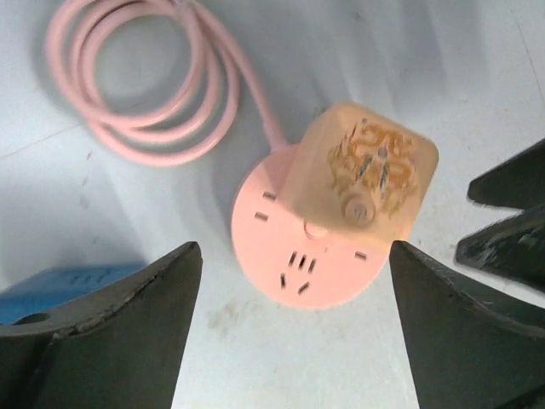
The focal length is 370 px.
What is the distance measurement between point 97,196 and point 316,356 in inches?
6.98

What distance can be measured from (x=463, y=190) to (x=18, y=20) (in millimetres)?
303

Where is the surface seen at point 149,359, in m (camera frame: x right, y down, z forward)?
(-0.033, 0.042, 0.101)

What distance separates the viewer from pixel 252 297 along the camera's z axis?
0.245m

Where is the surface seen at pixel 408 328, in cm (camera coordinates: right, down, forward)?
(4.7, 4.2, 12.1)

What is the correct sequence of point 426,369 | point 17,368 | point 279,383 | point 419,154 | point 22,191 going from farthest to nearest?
point 279,383 → point 22,191 → point 419,154 → point 426,369 → point 17,368

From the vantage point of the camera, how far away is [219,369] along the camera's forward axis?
9.65 inches

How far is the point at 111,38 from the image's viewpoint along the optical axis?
0.225m

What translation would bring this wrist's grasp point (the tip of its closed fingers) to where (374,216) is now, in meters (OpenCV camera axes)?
(0.035, -0.013, 0.010)

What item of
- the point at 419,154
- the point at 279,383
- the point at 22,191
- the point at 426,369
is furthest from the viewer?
the point at 279,383

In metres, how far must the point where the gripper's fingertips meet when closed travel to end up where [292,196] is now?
0.026

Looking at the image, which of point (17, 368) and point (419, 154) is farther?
point (419, 154)

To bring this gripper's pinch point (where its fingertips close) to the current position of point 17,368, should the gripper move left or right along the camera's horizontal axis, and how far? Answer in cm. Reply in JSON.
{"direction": "left", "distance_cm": 4.7}

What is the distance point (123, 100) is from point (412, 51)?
19.4cm

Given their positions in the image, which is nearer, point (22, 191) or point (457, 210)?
point (22, 191)

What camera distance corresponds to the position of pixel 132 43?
22.6 centimetres

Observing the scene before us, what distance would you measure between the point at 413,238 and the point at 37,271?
0.244 meters

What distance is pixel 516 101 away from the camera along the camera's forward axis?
25.9 centimetres

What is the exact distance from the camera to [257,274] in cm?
21.6

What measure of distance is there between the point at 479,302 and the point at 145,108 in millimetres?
211

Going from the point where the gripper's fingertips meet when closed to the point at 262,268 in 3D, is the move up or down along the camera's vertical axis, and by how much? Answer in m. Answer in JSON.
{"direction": "down", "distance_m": 0.020}

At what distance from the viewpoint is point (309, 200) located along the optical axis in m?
0.158

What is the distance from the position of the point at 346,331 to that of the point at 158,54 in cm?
21.9

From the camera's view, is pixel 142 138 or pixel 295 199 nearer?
pixel 295 199

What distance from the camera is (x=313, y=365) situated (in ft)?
0.831

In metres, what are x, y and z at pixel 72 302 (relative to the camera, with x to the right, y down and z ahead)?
(-0.048, 0.024, 0.091)

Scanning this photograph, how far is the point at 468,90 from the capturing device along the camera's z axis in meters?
0.254
